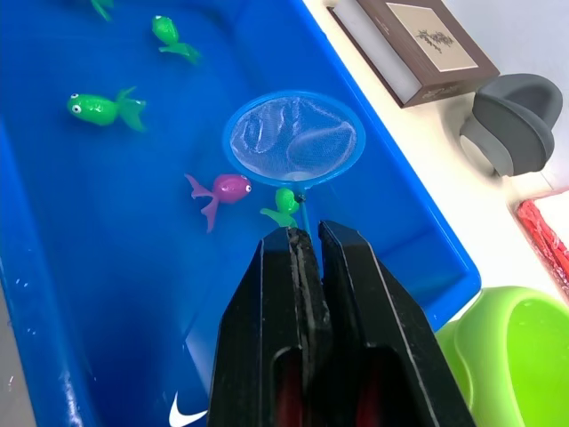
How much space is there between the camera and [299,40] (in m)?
0.237

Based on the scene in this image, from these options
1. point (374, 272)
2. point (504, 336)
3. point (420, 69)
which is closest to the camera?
point (374, 272)

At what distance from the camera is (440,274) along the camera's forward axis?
19.4 centimetres

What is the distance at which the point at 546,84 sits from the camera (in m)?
0.437

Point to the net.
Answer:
[293, 137]

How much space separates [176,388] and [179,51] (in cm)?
21.6

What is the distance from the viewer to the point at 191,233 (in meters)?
0.190

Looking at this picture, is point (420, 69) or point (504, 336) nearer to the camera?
point (504, 336)

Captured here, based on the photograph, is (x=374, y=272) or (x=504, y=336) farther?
(x=504, y=336)

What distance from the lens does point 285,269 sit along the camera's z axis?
0.227 ft

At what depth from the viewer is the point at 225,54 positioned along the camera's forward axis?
0.893ft

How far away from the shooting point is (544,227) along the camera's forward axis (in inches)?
15.50

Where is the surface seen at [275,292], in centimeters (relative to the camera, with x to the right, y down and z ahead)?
(-0.2, 1.5, 6.4)

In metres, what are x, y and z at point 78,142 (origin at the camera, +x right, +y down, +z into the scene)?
(-0.108, -0.036, 0.181)

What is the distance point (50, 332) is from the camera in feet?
0.292

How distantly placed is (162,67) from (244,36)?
0.074 m

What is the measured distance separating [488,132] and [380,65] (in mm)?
149

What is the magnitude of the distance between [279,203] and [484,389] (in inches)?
5.08
